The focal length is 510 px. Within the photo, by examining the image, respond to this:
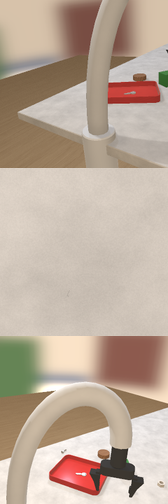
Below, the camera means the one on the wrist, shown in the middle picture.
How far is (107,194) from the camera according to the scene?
0.889 ft

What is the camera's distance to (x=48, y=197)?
10.57 inches

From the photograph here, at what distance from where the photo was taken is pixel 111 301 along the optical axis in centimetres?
29.0

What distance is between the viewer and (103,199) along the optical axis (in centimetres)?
27.2

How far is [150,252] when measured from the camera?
0.929ft

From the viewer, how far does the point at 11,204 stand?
268mm
